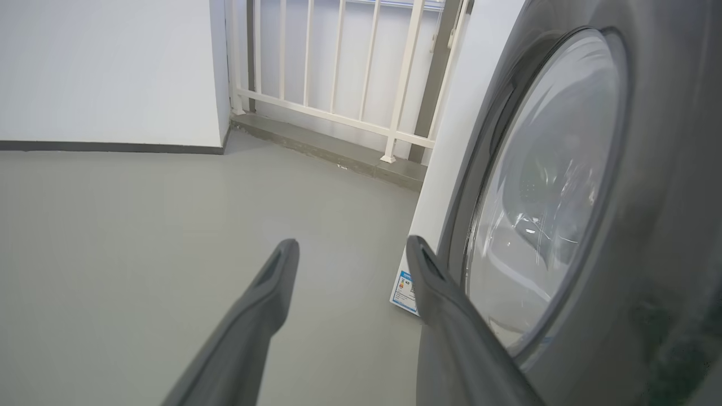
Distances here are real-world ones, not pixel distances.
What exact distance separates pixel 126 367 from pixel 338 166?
1.043m

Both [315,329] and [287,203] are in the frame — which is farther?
[287,203]

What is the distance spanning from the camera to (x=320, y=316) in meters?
0.644

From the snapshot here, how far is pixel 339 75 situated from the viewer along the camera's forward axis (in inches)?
47.90

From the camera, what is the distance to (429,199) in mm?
530

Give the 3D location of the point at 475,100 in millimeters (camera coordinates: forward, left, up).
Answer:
(431, -183, 152)

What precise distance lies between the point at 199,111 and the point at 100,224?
62.4 cm

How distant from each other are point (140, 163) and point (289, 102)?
2.327ft

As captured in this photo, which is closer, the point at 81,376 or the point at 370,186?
the point at 81,376

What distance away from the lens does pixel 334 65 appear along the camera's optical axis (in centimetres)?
120.3

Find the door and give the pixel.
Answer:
(564, 197)

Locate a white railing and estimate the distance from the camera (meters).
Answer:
(338, 117), 1.246 meters

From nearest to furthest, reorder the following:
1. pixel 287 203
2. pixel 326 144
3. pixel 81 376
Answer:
pixel 81 376 < pixel 287 203 < pixel 326 144

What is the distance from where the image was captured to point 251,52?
4.449 feet

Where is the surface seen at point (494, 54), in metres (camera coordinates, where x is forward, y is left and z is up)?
(0.391, -0.196, 0.206)

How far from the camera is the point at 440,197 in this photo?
1.695 ft

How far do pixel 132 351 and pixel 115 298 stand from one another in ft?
0.526

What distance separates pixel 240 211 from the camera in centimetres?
96.7

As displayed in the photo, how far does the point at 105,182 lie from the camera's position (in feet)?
3.294
